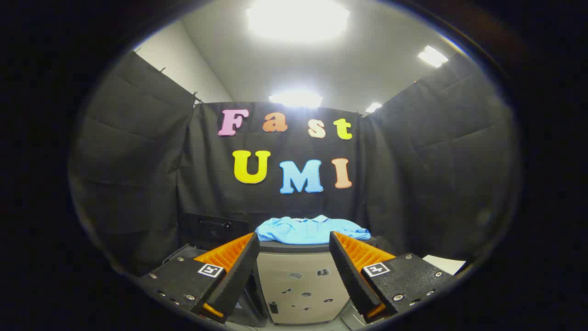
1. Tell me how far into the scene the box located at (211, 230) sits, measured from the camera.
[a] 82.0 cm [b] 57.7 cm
b
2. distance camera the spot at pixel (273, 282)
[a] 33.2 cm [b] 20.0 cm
a
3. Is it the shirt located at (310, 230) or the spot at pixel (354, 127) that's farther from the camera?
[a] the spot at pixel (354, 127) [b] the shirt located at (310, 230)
a
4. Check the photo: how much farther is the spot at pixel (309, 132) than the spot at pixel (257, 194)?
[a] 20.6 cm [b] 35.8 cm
a
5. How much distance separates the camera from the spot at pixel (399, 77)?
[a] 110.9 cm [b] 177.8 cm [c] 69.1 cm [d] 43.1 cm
b
